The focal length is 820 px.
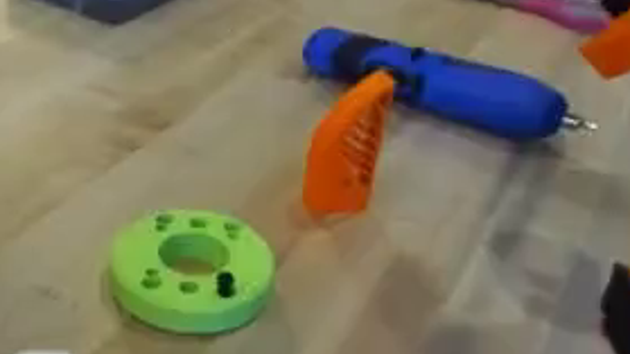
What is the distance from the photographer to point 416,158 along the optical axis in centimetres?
60.8

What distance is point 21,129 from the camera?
0.56 m

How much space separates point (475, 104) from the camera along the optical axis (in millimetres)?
639

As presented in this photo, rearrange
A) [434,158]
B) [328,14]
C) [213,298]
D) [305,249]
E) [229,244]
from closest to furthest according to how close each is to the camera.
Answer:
[213,298]
[229,244]
[305,249]
[434,158]
[328,14]

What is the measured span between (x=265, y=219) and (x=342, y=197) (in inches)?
1.99

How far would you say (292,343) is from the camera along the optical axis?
41.7 centimetres

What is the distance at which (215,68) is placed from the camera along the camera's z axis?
0.69 meters

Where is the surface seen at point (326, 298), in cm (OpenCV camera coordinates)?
(0.6, 6.7, 45.4)

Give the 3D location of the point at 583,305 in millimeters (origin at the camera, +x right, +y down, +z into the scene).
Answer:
(153, 74, 485)

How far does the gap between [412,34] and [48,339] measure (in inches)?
20.56

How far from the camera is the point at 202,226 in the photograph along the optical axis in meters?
0.46

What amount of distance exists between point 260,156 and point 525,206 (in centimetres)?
18.1

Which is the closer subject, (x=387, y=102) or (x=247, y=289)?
(x=247, y=289)

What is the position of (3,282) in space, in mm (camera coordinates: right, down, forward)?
(-166, 56, 421)

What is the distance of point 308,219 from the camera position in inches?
20.37

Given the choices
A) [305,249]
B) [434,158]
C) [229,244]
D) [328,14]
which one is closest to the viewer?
[229,244]

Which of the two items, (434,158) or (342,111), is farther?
(434,158)

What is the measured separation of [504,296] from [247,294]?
0.517 feet

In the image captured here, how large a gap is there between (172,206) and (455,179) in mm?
203

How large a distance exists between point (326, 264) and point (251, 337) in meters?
0.08

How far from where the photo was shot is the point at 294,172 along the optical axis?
564 mm

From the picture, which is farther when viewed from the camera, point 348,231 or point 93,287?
point 348,231

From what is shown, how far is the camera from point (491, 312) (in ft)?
1.53
